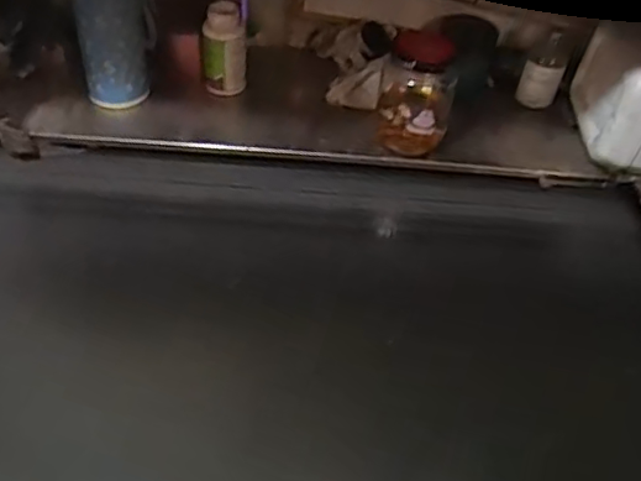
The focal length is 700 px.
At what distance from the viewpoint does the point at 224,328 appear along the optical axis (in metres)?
0.642

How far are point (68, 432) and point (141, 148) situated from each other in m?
0.334

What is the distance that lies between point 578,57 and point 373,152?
294 millimetres

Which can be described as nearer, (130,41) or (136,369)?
(136,369)

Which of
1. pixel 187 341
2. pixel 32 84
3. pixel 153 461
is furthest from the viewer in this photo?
pixel 32 84

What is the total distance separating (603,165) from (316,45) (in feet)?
1.268

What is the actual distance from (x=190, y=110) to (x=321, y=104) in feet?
0.539

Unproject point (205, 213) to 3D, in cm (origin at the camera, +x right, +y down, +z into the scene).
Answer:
(-11.7, -2.8, 71.8)

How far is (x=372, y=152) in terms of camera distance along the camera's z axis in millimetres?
803

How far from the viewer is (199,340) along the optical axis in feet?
2.095

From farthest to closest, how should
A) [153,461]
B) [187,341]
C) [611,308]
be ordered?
[611,308] → [187,341] → [153,461]

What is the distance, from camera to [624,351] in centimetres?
70.8

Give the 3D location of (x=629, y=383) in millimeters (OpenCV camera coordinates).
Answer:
(297, 138, 678)

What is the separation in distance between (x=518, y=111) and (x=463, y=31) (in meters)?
0.123

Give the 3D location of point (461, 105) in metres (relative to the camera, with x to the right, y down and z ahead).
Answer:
(0.181, -0.173, 0.905)

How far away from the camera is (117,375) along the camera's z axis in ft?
2.039

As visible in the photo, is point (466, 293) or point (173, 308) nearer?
point (173, 308)

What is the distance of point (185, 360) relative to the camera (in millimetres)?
630

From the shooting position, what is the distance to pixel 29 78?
85.6 centimetres

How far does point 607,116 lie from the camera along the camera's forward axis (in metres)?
0.773

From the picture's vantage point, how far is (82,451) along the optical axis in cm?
57.5

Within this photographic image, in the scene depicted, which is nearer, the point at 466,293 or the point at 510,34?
the point at 466,293

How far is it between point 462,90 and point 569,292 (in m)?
0.294
